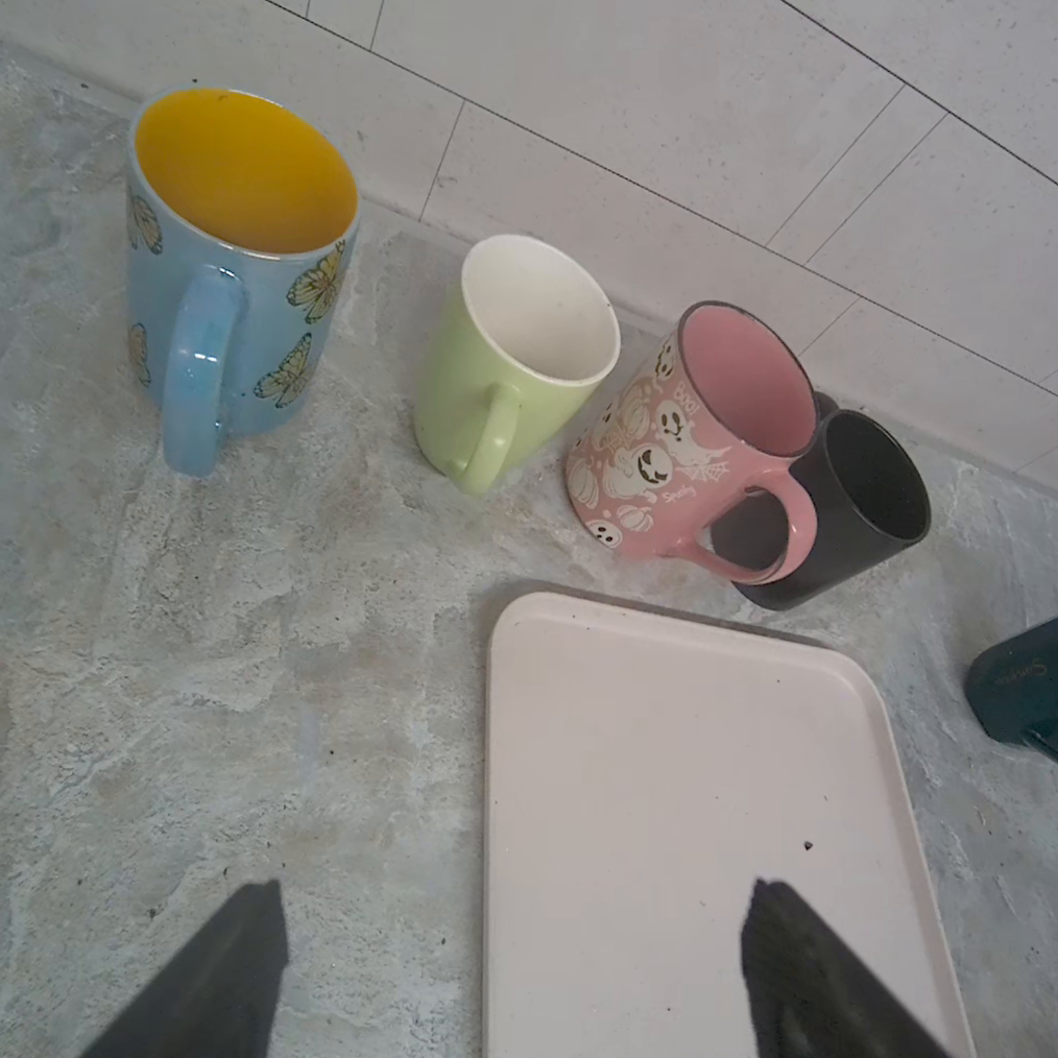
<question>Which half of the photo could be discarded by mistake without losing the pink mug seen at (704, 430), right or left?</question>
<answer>Left</answer>
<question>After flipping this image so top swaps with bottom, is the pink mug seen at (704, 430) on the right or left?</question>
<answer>Right</answer>
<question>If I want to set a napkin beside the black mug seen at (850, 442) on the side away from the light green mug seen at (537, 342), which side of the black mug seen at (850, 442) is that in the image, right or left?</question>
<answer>Right</answer>
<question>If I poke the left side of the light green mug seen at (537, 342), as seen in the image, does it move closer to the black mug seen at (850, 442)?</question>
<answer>Yes</answer>
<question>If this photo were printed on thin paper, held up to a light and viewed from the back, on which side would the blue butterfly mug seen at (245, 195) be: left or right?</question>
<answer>Right</answer>
